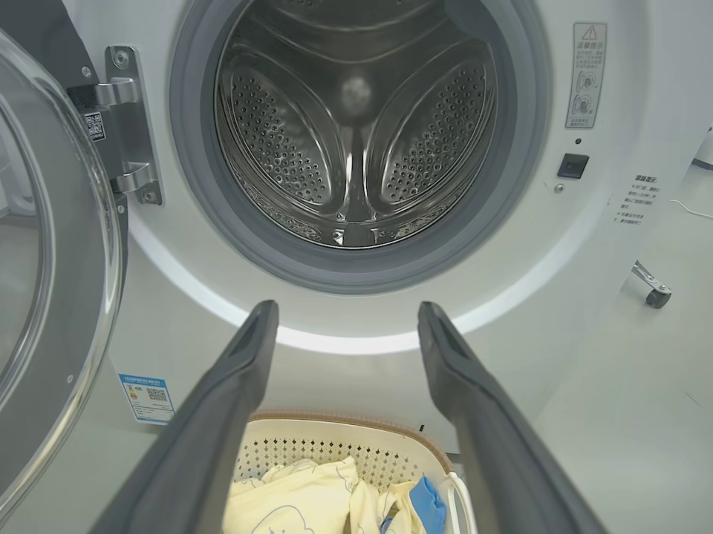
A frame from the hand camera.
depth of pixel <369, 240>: 41 centimeters
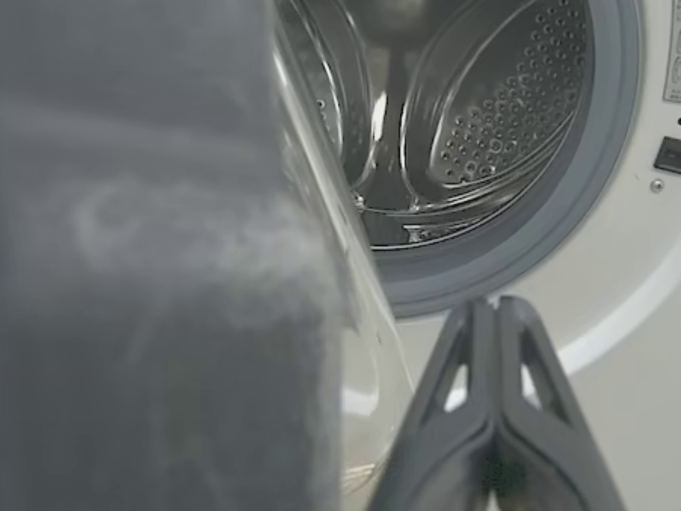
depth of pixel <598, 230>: 45 centimeters
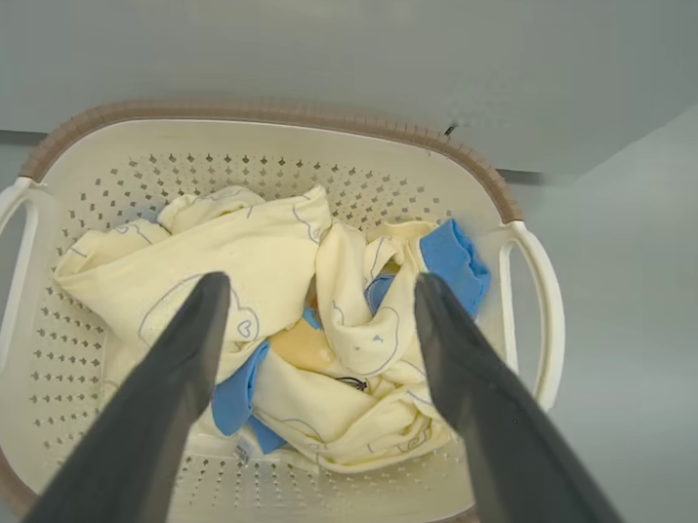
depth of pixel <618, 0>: 23 centimeters
